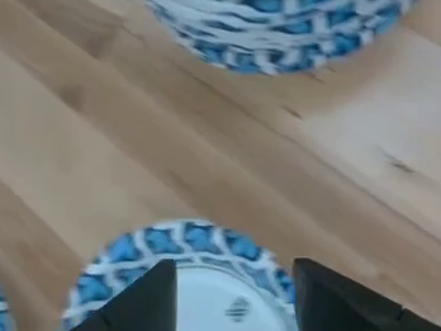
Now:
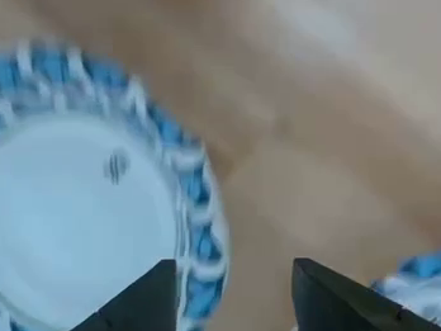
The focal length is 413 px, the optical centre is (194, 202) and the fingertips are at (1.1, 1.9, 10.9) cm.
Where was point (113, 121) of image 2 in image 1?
[239, 273]
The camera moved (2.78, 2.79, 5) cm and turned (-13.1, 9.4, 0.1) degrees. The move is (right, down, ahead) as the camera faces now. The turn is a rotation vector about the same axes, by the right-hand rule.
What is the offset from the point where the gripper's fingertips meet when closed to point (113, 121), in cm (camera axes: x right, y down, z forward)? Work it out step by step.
Match in image 1: (239, 273)
Lens distortion: small
With the camera's turn undone = (239, 273) rotated by (13.1, -9.4, -0.1) degrees = (171, 178)
Parallax in x = 171 − 113 = 58 px
Pixels from centre = 171 − 194 = -23 px
Depth = (focal length × move right − pixels from centre × move ahead) ÷ parallax = (413 × 2.78 − (-23) × 5) ÷ 58 = (1148.14 − (-115)) ÷ 58 = 1263.14 ÷ 58 = 21.8 cm
Right of the camera = (x − centre x) × depth ÷ focal length = (113 − 194) × 21.8 ÷ 413 = -4.3 cm
Down from the camera = (y − centre y) × depth ÷ focal length = (121 − 202) × 21.8 ÷ 413 = -4.3 cm
Offset = (right, down, depth) − fingertips = (-4.3, -4.3, 21.8) − (1.1, 1.9, 10.9) = (-5.4, -6.2, 10.9) cm
Between the fingers? no
